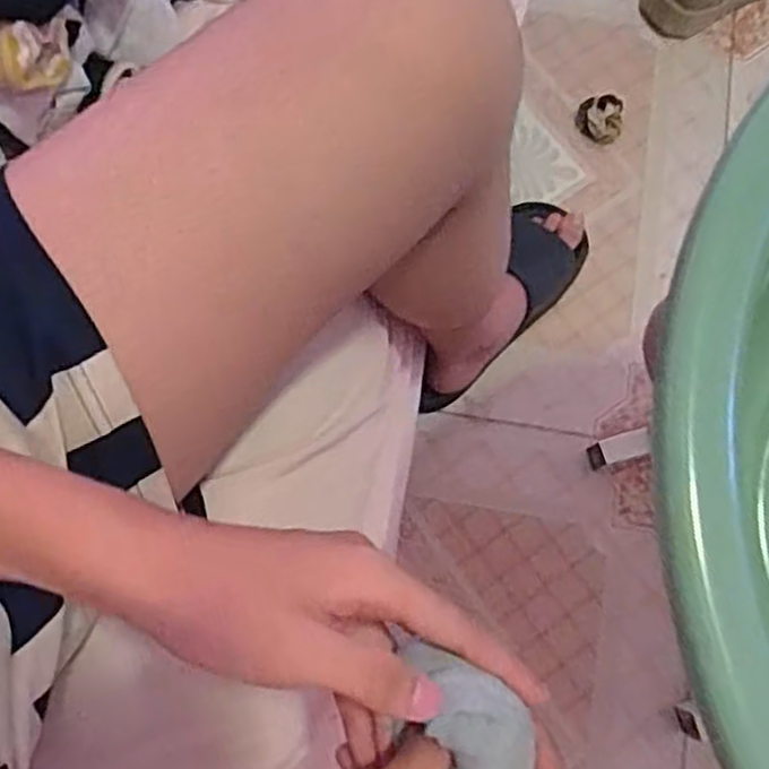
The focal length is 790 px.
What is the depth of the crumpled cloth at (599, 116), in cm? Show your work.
Endpoints: (602, 94), (602, 145)
Actual span ≈ 5.8 cm
Span in the image = 145 - 94 = 51 px
Depth = focal length · actual span / span in the image = 790 · 5.8 / 51 = 89.8 cm
